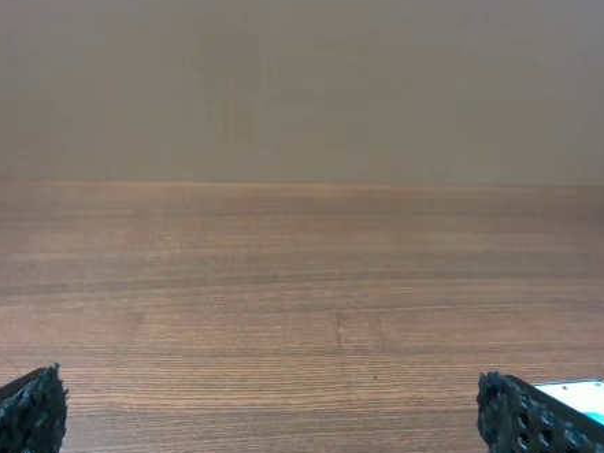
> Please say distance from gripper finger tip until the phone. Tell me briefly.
The gap is 12.3 in.
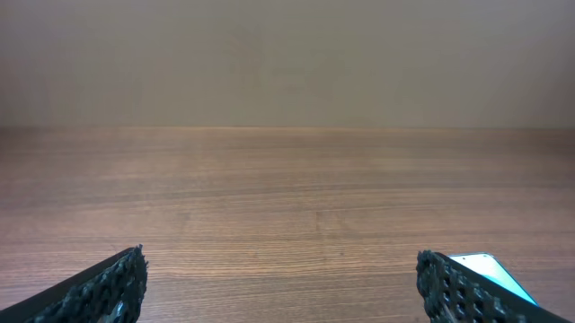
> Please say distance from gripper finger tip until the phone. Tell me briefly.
The gap is 12.3 in.
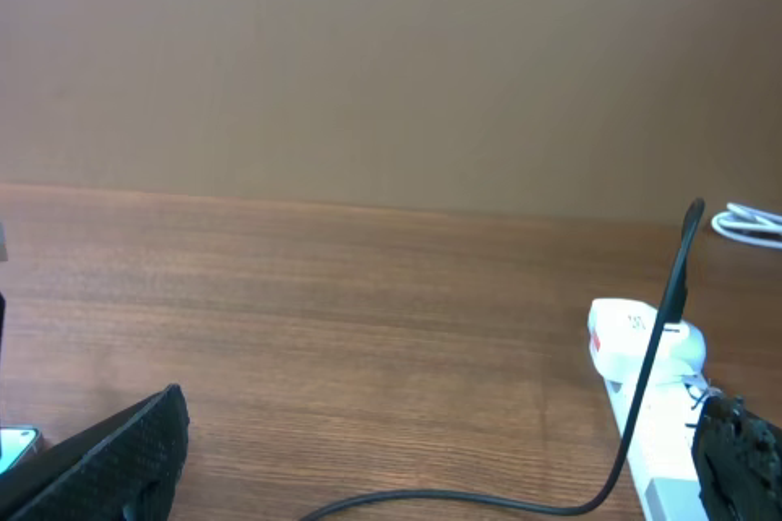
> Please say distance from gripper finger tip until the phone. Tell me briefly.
The gap is 12.8 in.
